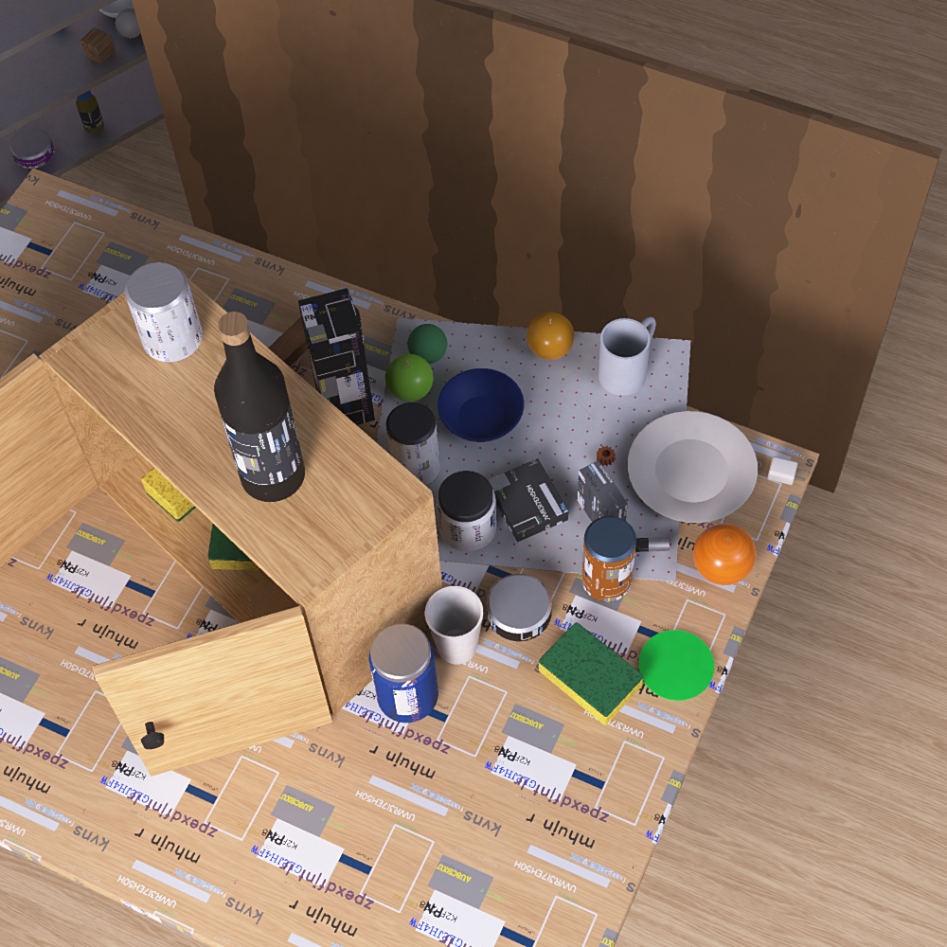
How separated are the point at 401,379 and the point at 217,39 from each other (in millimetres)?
758

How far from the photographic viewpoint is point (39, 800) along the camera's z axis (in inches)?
82.85

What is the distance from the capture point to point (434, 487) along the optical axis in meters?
2.311

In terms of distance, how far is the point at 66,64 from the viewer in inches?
132.07

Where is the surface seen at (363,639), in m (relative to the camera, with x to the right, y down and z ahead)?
(-0.135, 0.203, 2.062)

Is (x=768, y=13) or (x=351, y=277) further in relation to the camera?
(x=768, y=13)

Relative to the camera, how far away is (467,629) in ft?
7.192

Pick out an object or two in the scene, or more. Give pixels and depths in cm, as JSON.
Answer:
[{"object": "jar", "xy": [466, 510], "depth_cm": 218.3}]

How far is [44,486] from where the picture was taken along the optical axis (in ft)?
7.309

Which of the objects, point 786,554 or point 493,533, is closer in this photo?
point 493,533

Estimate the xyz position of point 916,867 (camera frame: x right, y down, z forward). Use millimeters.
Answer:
(704, 627, 2684)

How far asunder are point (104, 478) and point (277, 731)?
0.456 meters

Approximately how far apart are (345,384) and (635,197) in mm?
608

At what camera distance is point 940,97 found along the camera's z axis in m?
3.492

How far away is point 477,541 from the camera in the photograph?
87.93 inches

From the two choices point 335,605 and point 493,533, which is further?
point 493,533

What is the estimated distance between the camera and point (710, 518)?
225.6 centimetres

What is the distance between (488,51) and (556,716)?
38.67 inches
